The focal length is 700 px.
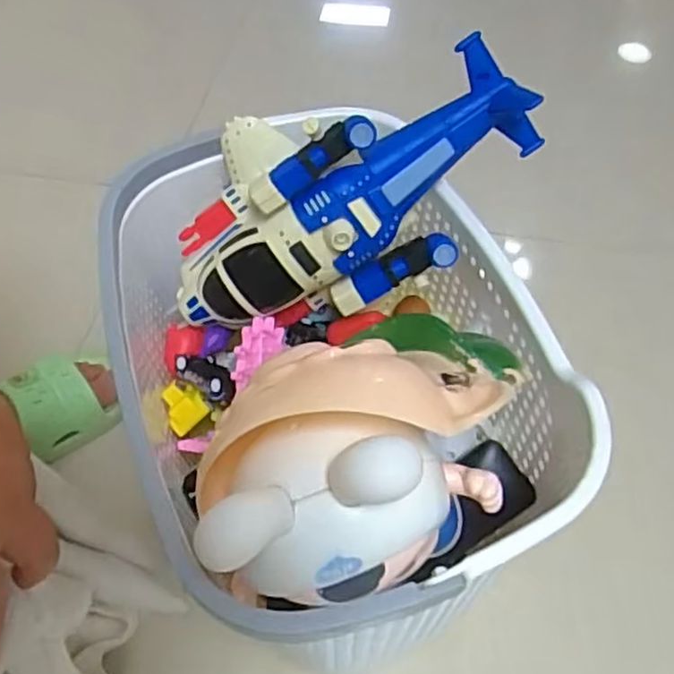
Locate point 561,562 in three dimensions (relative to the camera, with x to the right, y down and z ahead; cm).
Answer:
(26.8, 26.4, 87.9)

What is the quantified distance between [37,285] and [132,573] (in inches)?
32.31

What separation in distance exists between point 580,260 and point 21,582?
735 millimetres

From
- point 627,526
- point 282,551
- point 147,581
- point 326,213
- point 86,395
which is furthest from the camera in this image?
point 627,526

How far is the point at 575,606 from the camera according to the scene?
86.0 cm

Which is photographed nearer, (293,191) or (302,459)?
(302,459)

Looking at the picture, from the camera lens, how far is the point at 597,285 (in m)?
0.881

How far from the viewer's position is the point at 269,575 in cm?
31.1

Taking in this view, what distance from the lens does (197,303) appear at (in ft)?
1.694

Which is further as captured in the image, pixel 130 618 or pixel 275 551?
pixel 130 618

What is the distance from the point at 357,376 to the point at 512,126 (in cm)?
26.5

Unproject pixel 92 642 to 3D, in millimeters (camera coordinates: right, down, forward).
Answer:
(-184, 226, 560)

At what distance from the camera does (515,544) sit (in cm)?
34.7

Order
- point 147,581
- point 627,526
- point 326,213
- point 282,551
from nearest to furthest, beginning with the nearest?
point 282,551 < point 326,213 < point 147,581 < point 627,526

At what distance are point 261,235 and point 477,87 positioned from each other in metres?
0.183

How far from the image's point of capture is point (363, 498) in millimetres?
288

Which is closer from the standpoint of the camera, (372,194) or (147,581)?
(372,194)

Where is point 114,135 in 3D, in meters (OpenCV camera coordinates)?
(-0.369, -0.333, 1.122)

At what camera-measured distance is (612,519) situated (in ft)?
2.895

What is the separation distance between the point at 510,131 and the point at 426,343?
19.9 cm

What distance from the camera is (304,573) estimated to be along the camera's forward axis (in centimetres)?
30.3

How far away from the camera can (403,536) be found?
30.9 centimetres

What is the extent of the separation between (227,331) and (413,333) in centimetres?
19.9
